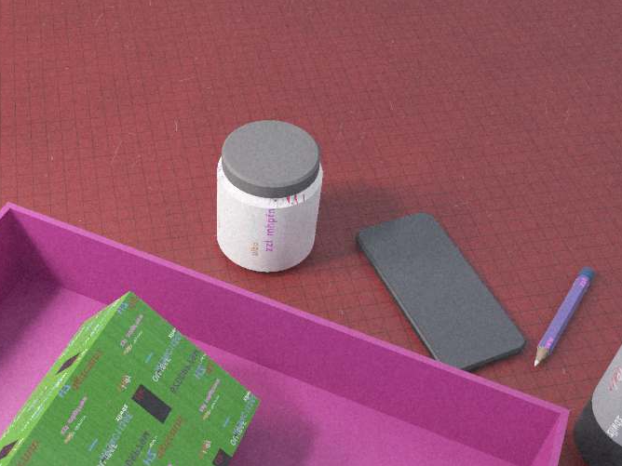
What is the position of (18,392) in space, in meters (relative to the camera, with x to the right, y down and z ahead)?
(-0.201, 0.109, 0.580)

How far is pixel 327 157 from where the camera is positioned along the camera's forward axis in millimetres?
772

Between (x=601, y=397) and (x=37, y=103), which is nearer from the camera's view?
(x=601, y=397)

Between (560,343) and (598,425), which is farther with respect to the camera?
(560,343)

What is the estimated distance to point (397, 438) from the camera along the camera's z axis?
583 mm

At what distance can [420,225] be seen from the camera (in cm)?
71.3

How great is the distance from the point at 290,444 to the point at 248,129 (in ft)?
0.759

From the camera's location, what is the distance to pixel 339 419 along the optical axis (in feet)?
1.930

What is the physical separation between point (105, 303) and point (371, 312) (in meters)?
0.201

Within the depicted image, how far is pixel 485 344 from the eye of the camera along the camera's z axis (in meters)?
0.636

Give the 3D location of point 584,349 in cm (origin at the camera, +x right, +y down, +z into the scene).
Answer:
(20.4, 8.7, 65.1)

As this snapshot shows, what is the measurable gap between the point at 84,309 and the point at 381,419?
23.2 cm

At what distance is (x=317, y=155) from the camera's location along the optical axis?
62.8cm

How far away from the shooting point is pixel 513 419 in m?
0.544

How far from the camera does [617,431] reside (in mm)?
547

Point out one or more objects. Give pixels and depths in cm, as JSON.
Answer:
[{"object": "phone", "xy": [439, 293], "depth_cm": 66.5}, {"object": "pencil", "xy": [563, 314], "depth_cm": 65.9}, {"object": "jar", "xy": [268, 195], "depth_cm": 61.1}]

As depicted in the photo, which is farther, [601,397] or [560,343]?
[560,343]

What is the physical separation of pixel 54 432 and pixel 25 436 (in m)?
0.015
